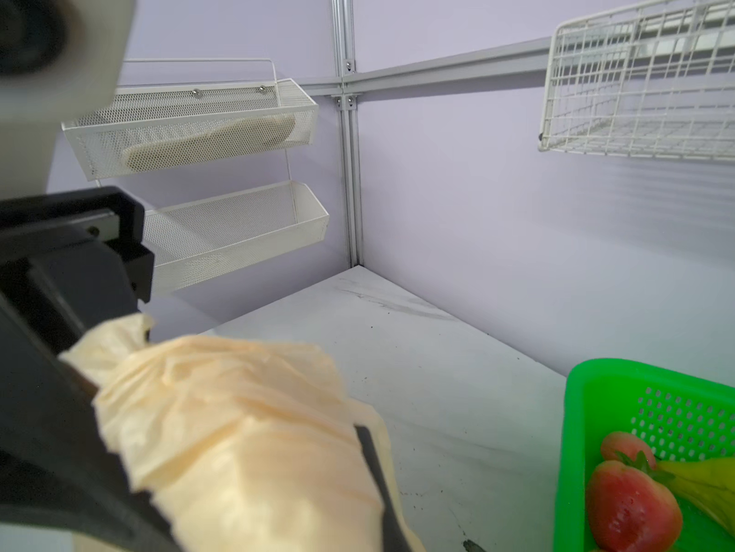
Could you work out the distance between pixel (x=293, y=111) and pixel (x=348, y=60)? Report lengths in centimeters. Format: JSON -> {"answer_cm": 26.2}
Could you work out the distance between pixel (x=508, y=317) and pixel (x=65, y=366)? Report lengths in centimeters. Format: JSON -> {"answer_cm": 55.6}
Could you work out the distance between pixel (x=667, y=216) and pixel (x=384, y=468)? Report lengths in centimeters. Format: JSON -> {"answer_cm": 42.0}
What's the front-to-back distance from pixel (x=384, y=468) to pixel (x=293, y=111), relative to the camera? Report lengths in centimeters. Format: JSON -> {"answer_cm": 36.9}
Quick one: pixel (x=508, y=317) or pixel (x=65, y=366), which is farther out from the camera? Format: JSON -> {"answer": "pixel (x=508, y=317)"}
